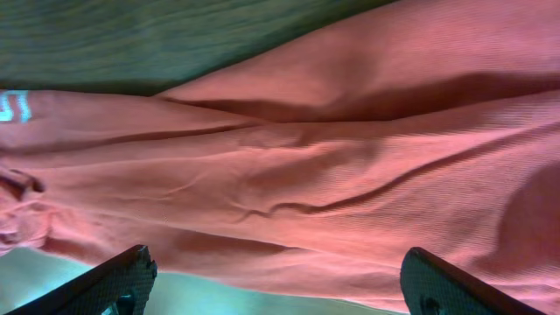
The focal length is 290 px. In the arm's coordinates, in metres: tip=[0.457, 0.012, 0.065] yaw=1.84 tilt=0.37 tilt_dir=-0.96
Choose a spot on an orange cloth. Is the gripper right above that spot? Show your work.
Orange cloth: at (359, 148)
Where the gripper would land: (311, 184)
Offset right in the picture ~ 0.018 m
Offset up in the picture ~ 0.021 m
Picture right, in the arm's axes = (cos(yaw), sin(yaw)) = (cos(1.84), sin(1.84)) = (-0.266, 0.964)
Picture up, in the arm's axes = (-sin(yaw), cos(yaw)) = (-0.964, -0.266)
Move = offset right * picture right + offset up * picture up = 0.018 * (-0.266, 0.964) + 0.021 * (-0.964, -0.266) = (-0.025, 0.012) m
New position = tip + move = (0.457, 0.012) + (-0.025, 0.012) = (0.432, 0.024) m
Distance to move = sqrt((-0.025)**2 + 0.012**2) = 0.028 m
Lined up (within 0.02 m)? 0.028 >= 0.02, so no
